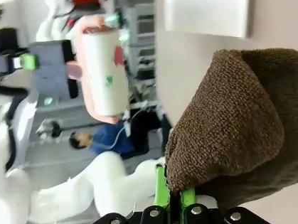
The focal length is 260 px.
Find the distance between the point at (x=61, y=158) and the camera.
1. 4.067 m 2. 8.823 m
1. 4.067 m
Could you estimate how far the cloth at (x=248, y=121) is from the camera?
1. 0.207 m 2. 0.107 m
2. 0.107 m
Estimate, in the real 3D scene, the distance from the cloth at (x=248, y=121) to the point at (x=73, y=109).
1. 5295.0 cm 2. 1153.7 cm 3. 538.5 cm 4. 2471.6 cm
3. 538.5 cm
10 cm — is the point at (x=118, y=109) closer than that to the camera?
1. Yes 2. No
2. No
